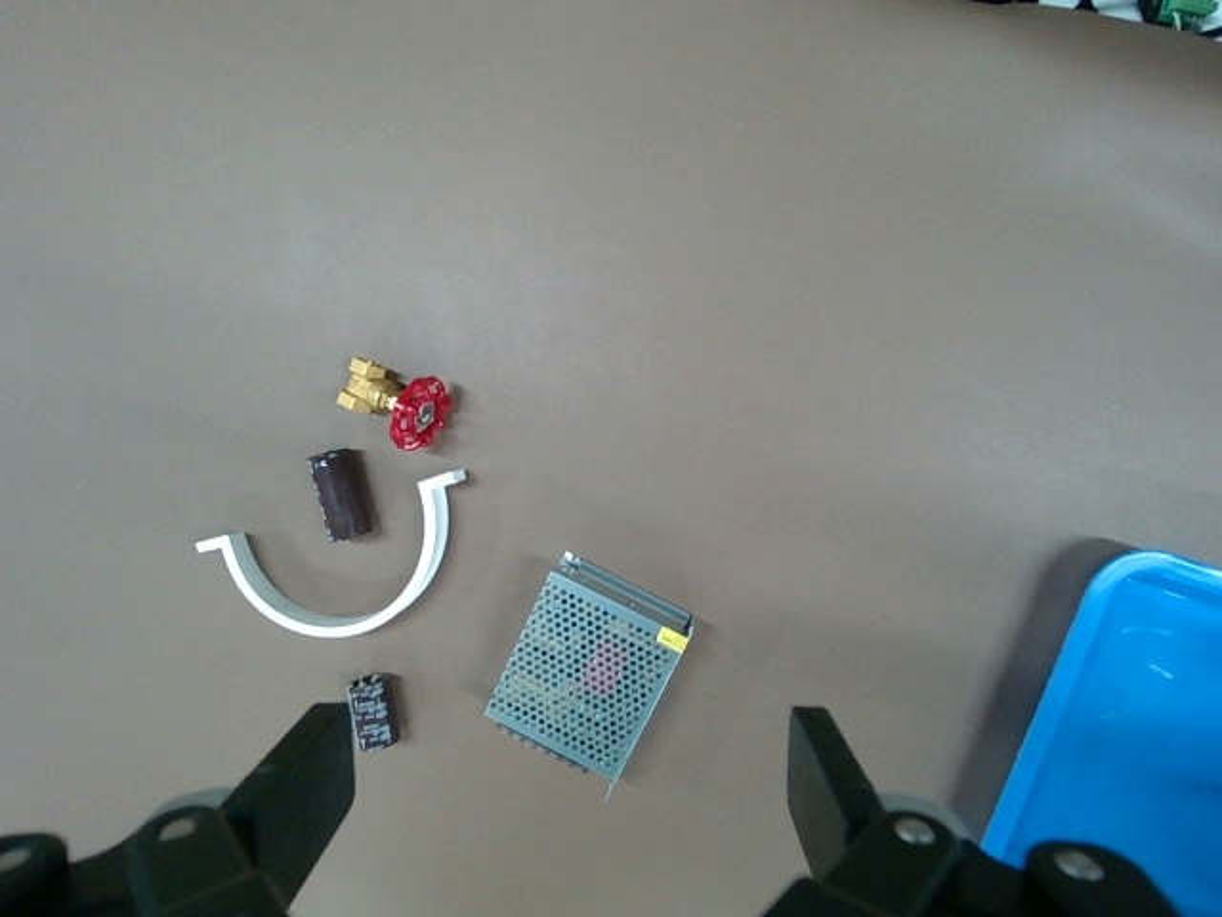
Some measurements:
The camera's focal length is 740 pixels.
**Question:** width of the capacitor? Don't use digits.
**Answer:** Three centimetres

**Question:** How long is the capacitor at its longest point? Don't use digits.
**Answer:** Six centimetres

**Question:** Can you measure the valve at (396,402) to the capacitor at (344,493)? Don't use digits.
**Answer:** Eight centimetres

